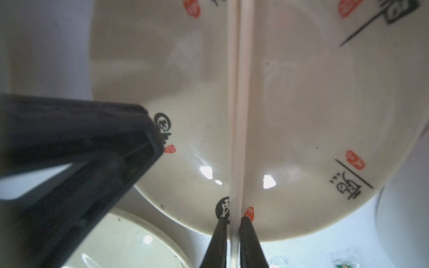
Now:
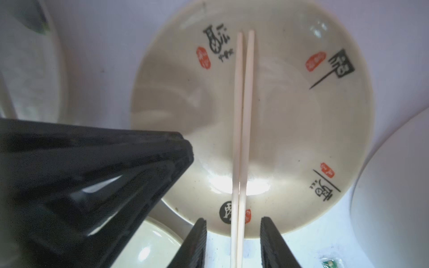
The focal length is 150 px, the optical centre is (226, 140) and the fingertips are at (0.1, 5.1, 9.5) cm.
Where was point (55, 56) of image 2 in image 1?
out of view
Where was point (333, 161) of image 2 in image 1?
[365, 148]
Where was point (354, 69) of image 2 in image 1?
[417, 6]
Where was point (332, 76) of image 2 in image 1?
[378, 22]
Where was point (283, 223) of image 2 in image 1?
[294, 225]
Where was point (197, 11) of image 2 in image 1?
out of view
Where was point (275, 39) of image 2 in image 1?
out of view
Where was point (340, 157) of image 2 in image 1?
[377, 142]
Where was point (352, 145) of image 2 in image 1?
[397, 126]
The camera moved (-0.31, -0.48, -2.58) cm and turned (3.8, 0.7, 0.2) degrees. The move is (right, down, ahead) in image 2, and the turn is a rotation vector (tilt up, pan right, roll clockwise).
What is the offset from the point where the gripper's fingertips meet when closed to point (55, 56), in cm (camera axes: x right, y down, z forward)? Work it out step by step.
In image 1: out of view, so can't triangulate
Depth ≈ 10.1 cm
Right of the camera ≈ -11.6 cm
Down from the camera ≈ -5.3 cm
Offset = (right, down, depth) - fingertips = (-11.6, -5.3, 10.1) - (0.1, 5.1, 9.5) = (-11.7, -10.4, 0.6) cm
Between the fingers? no
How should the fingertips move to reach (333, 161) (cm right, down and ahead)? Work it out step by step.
In image 1: (365, 148)
Lens distortion: small
Corrected for the turn = (365, 148) rotated by (-3.8, -0.7, -0.2) degrees = (362, 157)
Disparity in x = 362 - 333 = 29 px
Pixels from centre = 362 - 226 = 136 px
Depth = (focal length * move right - pixels from centre * move ahead) / disparity = (150 * (-0.31) - 136 * (-2.58)) / 29 = (-46.5 - (-350.88)) / 29 = 304.38 / 29 = 10.5 cm
Right of the camera ≈ 7.5 cm
Down from the camera ≈ 1.3 cm
Offset = (right, down, depth) - fingertips = (7.5, 1.3, 10.5) - (0.1, 5.1, 9.5) = (7.4, -3.8, 1.0) cm
Between the fingers? no
